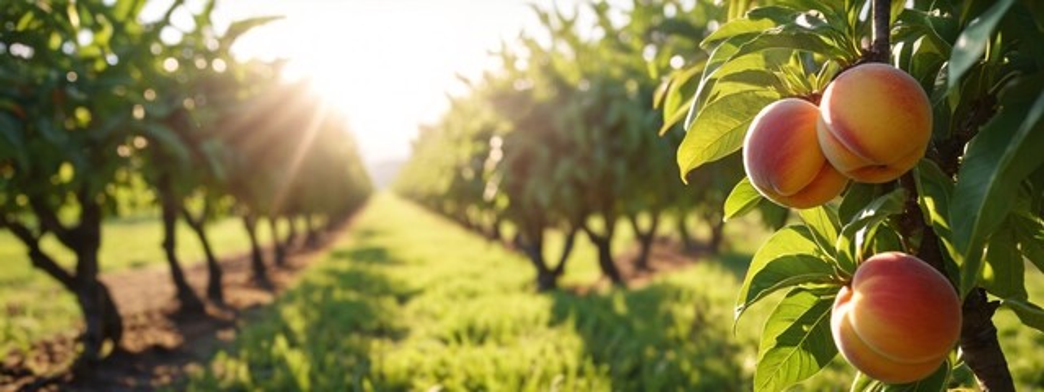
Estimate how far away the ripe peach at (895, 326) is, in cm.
88.3
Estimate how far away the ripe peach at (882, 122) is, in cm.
84.0
